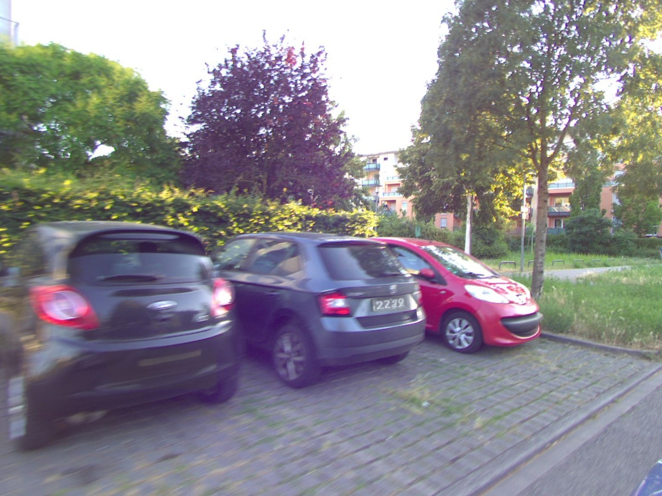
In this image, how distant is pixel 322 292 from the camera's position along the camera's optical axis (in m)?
4.05

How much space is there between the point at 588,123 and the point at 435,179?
568 inches

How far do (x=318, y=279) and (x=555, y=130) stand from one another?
579cm

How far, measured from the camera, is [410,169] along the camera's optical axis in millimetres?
22580

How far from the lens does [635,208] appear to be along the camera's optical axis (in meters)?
47.7

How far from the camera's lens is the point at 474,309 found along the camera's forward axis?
582 cm

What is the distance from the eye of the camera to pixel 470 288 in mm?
5981

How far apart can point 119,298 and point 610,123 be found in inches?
300

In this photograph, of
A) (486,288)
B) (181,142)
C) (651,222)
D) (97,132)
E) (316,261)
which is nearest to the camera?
(316,261)

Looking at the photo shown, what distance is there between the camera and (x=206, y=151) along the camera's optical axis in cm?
1163

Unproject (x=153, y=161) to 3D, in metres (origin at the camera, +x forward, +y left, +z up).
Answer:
(12.37, 5.06, 2.37)

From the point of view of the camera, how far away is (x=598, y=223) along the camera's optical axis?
4346cm

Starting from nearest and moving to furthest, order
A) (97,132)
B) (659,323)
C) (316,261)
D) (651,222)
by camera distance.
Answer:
(316,261)
(659,323)
(97,132)
(651,222)

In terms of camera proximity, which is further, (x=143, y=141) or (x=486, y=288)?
(x=143, y=141)

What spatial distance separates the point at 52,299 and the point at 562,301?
8507 millimetres

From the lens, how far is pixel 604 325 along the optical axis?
6768mm

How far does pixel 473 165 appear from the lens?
382 inches

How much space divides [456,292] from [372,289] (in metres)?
2.27

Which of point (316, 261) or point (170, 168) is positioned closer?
point (316, 261)

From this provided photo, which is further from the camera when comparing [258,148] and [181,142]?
[258,148]

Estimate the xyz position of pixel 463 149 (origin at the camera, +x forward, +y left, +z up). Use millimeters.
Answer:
(8153, -2421, 1735)

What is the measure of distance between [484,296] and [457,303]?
37 cm

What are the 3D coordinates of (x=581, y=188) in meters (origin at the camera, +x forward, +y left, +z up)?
(51.47, -28.72, 6.61)
